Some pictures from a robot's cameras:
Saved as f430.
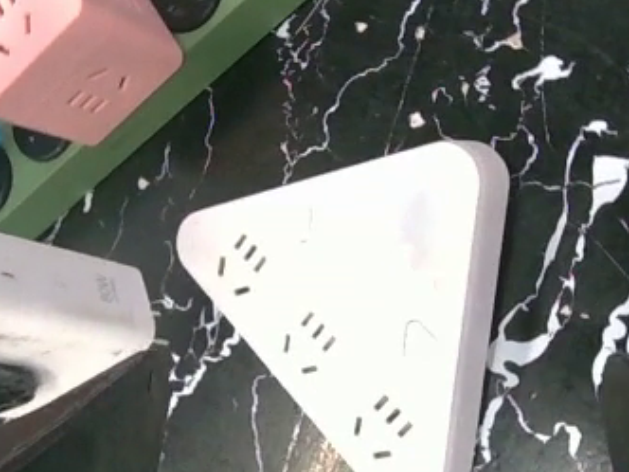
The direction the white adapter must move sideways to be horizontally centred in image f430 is right.
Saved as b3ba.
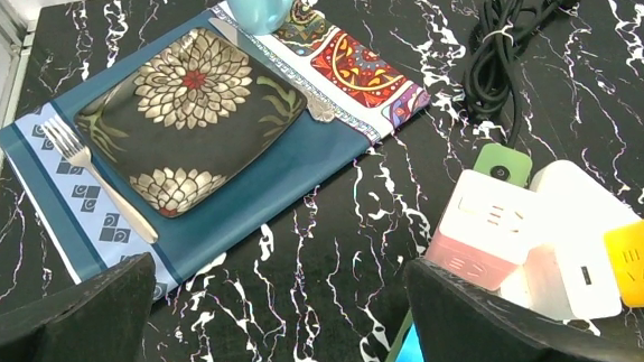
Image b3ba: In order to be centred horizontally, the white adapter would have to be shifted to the left.
